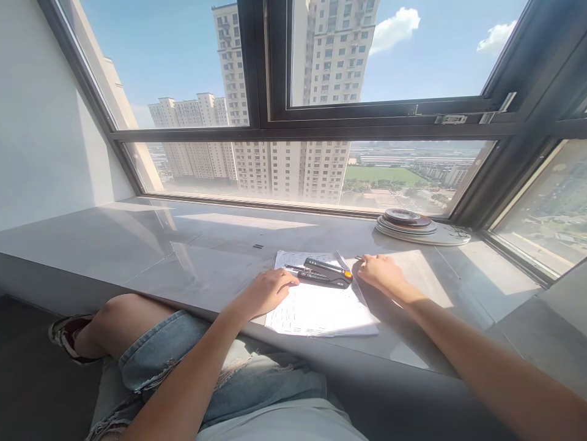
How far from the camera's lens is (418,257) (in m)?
0.600

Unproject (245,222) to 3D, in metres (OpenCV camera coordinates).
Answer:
(-0.203, 0.010, 0.790)

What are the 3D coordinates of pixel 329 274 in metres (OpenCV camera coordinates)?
(0.086, 0.175, 0.466)

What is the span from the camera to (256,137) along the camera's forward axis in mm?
815

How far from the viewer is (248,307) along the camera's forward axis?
0.356 m

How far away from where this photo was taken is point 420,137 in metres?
0.689

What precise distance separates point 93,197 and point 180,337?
1.207 metres

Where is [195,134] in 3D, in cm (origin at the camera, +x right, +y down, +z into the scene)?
(-46.3, -53.9, 86.6)

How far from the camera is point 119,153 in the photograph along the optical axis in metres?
1.011

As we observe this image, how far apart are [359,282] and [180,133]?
110.8 cm

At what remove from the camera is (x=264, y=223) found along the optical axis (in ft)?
2.558

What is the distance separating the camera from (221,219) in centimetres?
82.7

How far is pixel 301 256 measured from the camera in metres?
0.576

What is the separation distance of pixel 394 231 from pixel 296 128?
2.117 feet

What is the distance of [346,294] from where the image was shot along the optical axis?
446 millimetres

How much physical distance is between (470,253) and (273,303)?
656 mm
